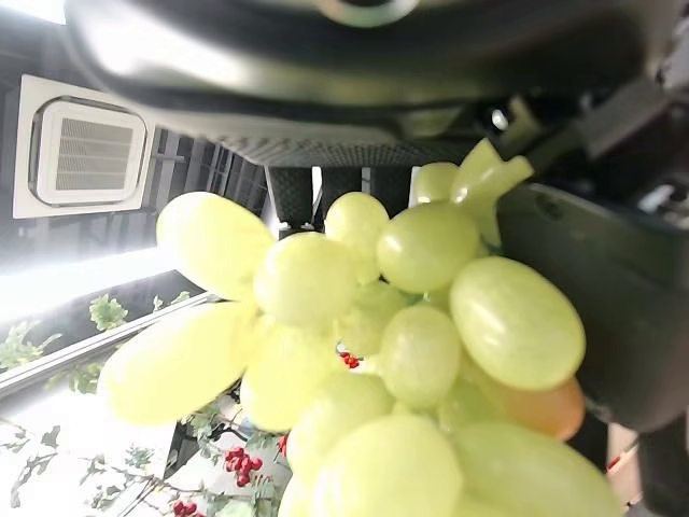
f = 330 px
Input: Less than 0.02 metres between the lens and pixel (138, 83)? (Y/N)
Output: N.
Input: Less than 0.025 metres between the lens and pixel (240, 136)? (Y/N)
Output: N.
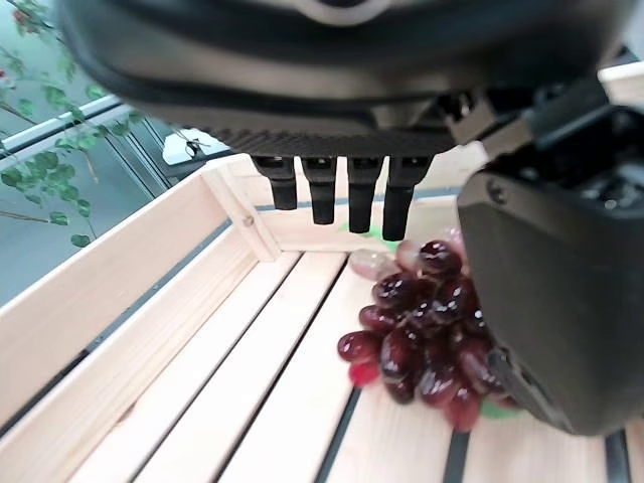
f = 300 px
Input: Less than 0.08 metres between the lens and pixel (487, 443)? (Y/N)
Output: N.
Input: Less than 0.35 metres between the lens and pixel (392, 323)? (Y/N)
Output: Y.
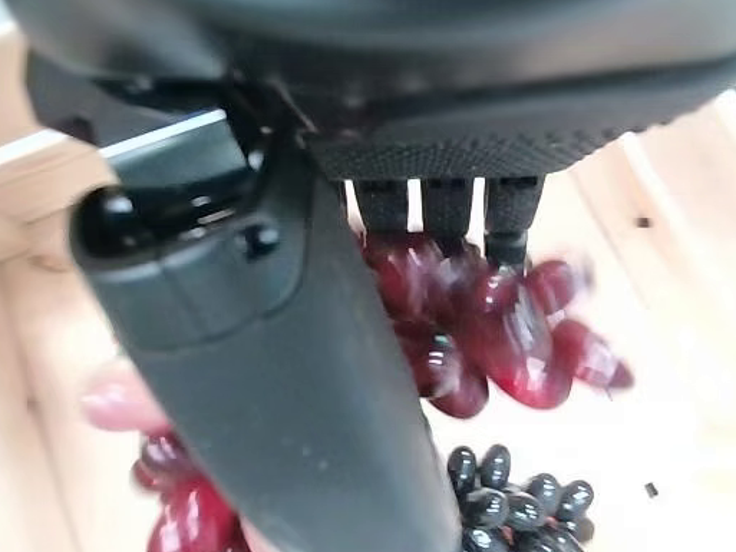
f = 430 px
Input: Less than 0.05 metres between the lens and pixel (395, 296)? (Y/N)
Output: N.
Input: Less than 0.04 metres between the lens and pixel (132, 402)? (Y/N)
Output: N.
